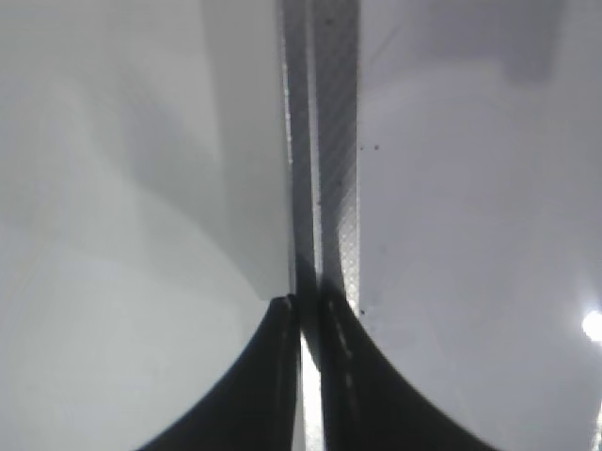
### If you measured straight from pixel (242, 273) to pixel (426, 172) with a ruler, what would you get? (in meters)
0.057 m

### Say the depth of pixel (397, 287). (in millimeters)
133 mm

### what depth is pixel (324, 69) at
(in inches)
4.2 in

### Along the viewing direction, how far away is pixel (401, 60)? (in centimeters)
10.9 cm

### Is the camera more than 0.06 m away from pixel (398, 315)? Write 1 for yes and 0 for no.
1

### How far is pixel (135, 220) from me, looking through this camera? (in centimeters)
12.0 cm

